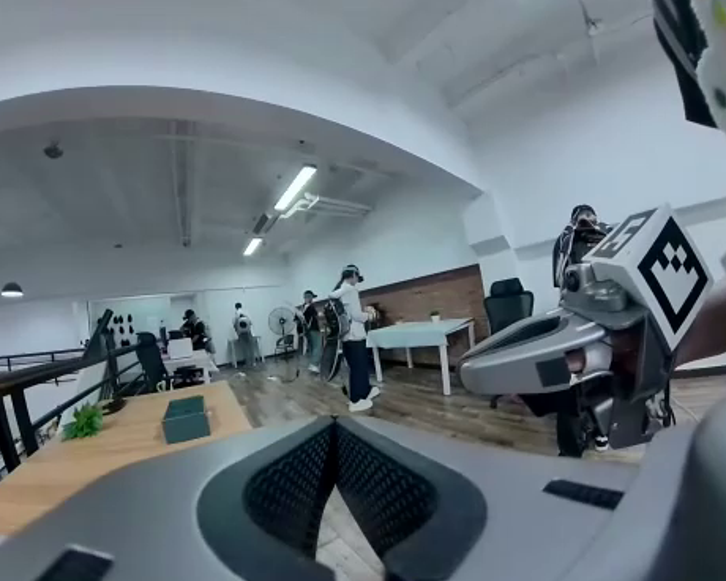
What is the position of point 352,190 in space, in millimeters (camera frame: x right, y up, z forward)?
(-177, 1929, 4415)

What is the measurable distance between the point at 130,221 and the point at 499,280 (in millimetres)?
6689

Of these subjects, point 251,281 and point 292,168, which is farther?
point 251,281

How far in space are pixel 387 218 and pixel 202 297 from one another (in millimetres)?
4985

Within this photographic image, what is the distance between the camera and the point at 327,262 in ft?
18.031

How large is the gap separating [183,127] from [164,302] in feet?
16.178

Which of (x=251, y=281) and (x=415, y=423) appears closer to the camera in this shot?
(x=415, y=423)

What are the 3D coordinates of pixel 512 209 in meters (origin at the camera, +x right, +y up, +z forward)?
(1.724, 0.939, 2.494)

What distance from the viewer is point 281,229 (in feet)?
17.675

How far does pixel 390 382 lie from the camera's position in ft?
10.997

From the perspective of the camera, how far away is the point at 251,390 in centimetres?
360.6

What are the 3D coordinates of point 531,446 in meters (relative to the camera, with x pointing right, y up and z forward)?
(1.262, -1.119, 1.386)

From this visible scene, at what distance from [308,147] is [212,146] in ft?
4.347

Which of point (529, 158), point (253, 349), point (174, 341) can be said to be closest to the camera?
point (529, 158)

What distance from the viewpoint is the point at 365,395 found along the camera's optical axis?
8.661 ft

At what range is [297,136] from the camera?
1.314 meters

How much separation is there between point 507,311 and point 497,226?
3.125 ft

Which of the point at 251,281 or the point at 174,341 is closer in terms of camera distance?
the point at 174,341

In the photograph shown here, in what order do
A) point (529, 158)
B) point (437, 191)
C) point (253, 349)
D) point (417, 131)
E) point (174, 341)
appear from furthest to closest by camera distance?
point (253, 349)
point (437, 191)
point (174, 341)
point (529, 158)
point (417, 131)

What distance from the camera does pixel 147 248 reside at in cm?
466.7

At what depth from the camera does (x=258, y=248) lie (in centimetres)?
632.0

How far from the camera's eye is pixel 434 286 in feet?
11.715

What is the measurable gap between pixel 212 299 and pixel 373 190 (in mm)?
4812
